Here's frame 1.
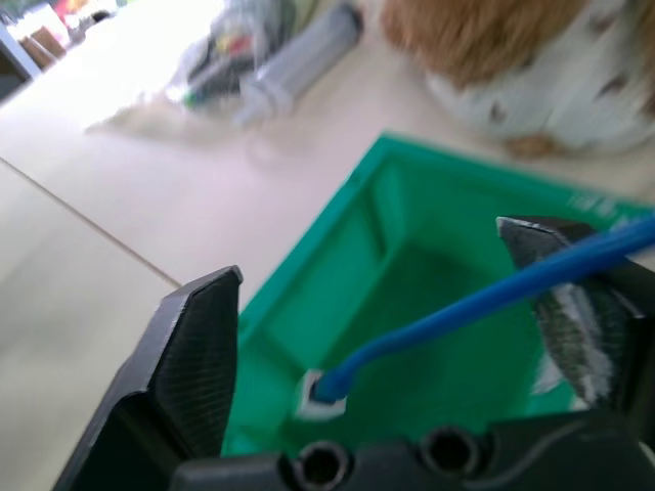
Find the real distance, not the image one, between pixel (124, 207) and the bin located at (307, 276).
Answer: 24.4 cm
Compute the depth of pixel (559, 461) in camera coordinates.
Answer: 4.7 cm
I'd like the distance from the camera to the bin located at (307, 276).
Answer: 18.7 cm
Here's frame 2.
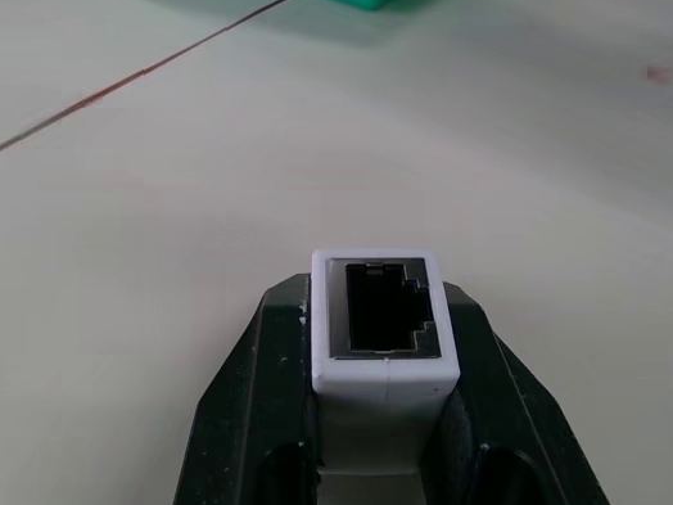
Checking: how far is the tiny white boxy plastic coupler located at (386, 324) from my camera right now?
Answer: 7.8 cm
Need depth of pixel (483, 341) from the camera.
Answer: 7.1 cm
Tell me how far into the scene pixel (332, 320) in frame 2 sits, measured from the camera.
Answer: 6.9 cm
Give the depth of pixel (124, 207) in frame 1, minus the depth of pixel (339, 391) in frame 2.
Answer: 29.1 cm
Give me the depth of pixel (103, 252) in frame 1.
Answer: 36.1 cm
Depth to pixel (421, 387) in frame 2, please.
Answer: 6.5 cm
